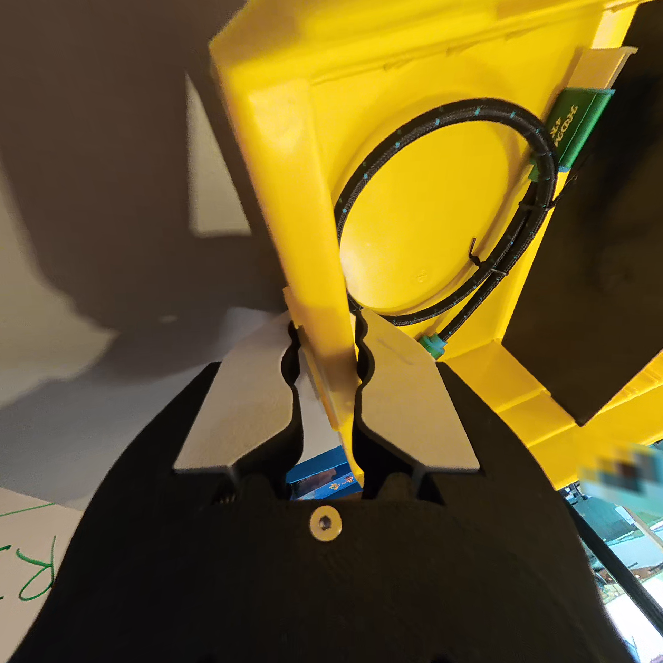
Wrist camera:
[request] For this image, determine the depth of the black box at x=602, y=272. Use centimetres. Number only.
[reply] 14.4
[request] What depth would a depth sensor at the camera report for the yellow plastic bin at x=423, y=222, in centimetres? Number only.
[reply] 13.7
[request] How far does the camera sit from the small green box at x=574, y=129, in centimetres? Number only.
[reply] 11.8
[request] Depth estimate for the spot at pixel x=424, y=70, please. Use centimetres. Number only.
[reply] 9.7
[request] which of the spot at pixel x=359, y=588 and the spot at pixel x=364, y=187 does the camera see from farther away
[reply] spot at pixel x=364, y=187
